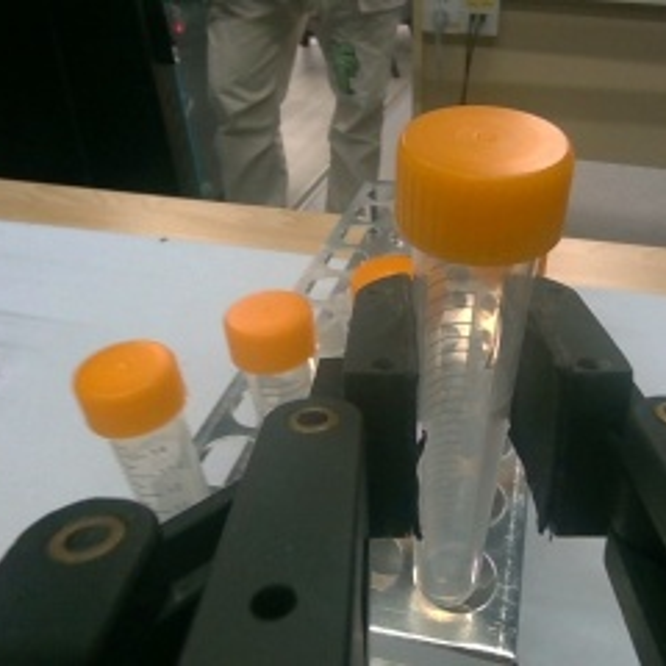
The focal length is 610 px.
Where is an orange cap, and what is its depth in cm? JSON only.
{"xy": [126, 381], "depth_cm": 12.3}
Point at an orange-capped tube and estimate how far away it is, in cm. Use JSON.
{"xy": [270, 328], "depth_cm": 13.7}
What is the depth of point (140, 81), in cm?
135.5
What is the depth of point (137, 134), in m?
1.40
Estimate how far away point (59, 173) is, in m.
1.31
